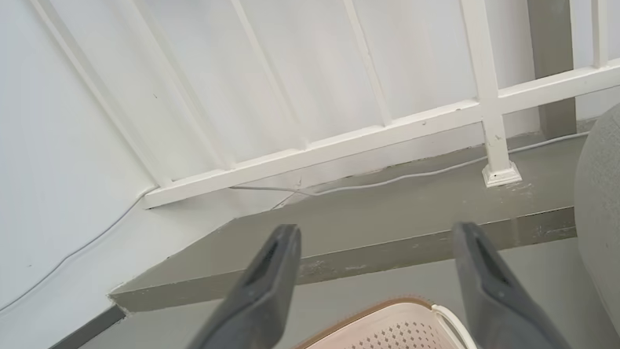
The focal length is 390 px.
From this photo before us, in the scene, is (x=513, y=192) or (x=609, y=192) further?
(x=513, y=192)

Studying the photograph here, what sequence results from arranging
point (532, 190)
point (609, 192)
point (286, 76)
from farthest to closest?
point (286, 76)
point (532, 190)
point (609, 192)

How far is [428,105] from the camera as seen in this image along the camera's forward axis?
1.01 metres

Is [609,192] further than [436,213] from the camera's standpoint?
No

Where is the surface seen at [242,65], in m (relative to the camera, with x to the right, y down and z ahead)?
(-0.178, -0.288, 1.087)

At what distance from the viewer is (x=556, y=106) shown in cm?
86.4

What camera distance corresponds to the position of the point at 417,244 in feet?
2.48

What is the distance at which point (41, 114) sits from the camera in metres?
0.92

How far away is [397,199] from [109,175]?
703 mm

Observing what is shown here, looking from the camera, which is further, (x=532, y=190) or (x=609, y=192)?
(x=532, y=190)

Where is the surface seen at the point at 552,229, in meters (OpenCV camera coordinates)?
(0.455, 0.102, 0.667)

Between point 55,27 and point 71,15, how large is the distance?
0.05 meters

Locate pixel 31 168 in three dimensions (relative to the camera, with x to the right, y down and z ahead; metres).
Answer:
(-0.619, -0.011, 0.935)

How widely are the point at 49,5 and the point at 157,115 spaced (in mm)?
297

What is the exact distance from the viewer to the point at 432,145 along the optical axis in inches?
40.89

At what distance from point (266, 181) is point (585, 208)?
832 mm

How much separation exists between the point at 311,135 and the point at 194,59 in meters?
0.36

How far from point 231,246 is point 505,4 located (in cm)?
89.3

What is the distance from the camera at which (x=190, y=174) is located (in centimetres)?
108.4

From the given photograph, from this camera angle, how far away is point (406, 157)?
108.6 cm

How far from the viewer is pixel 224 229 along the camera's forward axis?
3.750 ft

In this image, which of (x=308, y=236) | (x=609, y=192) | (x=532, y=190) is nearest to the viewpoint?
(x=609, y=192)

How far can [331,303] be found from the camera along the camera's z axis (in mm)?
795
